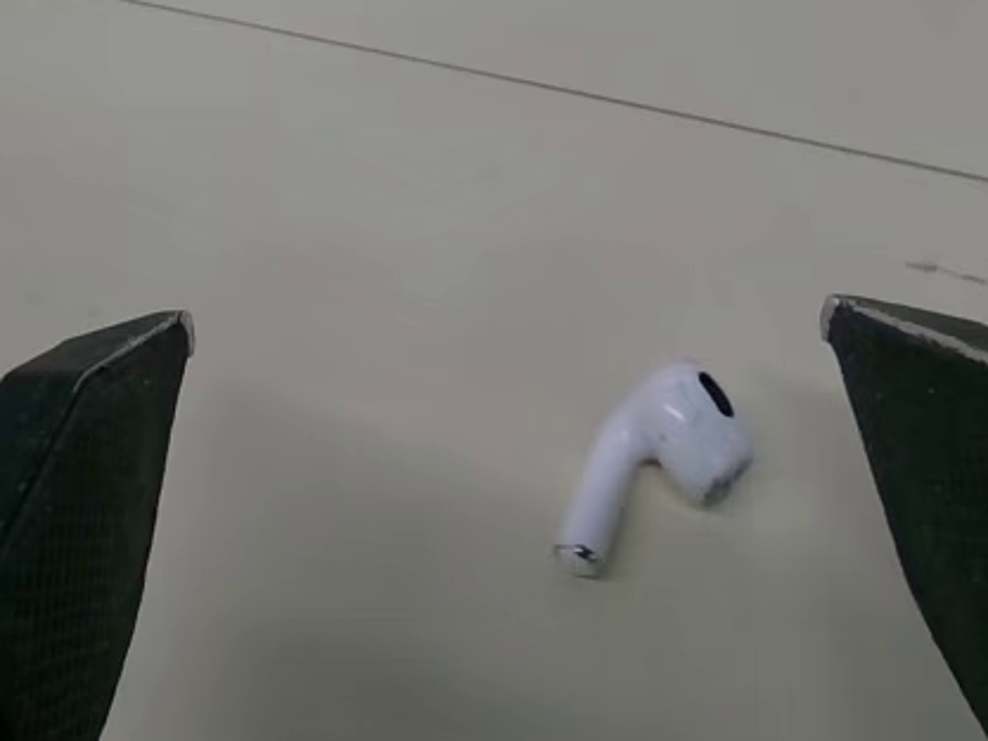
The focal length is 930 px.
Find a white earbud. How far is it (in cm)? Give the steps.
Location: (676, 424)
Endpoints: (554, 549), (729, 399)
Size in the image = sqrt((729 - 554)^2 + (549 - 399)^2) = 230 px
True size: about 3.3 cm
Distance = focal length * true size / size in the image = 930 * 3.3 / 230 = 13.3 cm
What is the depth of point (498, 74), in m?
0.196
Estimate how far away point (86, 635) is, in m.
0.071
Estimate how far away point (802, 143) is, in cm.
17.8
